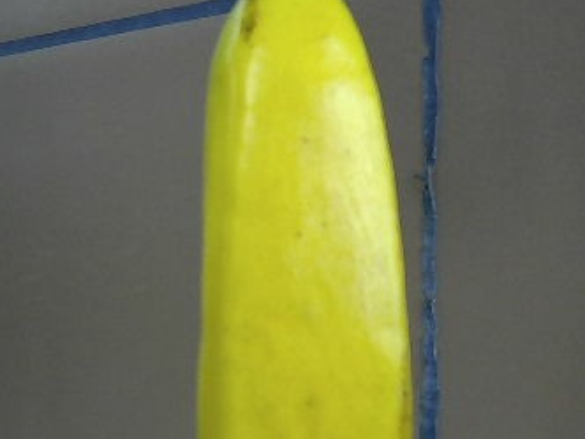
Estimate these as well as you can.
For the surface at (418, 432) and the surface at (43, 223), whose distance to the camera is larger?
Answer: surface at (43, 223)
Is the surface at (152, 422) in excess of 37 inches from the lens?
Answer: nope
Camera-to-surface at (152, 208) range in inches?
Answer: 19.7
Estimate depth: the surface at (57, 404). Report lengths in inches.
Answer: 20.6
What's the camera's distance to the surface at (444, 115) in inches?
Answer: 16.6
